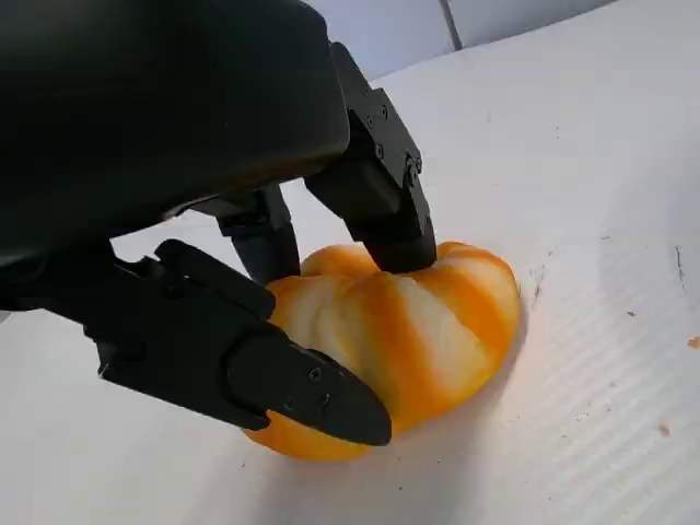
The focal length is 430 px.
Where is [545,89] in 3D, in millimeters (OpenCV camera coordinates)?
(121, -112, 273)

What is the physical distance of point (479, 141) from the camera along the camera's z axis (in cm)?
26.4

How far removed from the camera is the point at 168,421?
208 millimetres

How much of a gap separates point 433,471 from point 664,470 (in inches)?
2.37

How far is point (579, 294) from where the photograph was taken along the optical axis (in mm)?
155

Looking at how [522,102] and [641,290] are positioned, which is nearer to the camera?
[641,290]

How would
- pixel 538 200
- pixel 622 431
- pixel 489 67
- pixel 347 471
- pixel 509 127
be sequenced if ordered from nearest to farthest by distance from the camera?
pixel 622 431 → pixel 347 471 → pixel 538 200 → pixel 509 127 → pixel 489 67

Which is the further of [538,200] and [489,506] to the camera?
[538,200]

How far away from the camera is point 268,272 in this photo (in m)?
0.16

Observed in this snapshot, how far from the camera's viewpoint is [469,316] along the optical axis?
137 mm

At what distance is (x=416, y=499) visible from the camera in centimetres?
12.8

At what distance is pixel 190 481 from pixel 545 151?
0.23m

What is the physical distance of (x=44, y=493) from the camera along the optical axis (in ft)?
0.69

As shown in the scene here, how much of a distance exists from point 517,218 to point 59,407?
28.9 centimetres

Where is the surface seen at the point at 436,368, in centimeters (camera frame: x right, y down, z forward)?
(2.5, 3.2, 13.0)

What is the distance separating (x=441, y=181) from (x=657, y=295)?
0.14m

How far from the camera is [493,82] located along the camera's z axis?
1.020 ft
